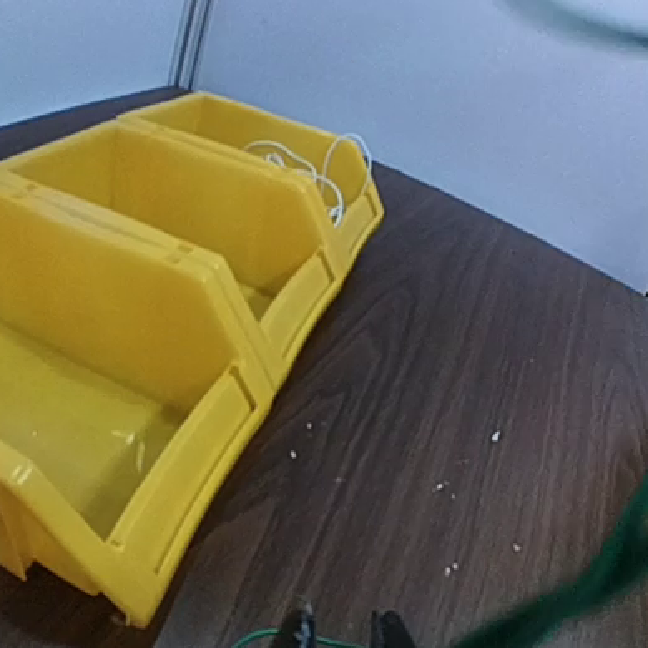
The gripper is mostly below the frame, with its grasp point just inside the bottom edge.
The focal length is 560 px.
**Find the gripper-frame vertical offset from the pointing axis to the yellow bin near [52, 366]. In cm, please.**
down 3

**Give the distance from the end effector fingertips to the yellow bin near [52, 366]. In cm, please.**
22

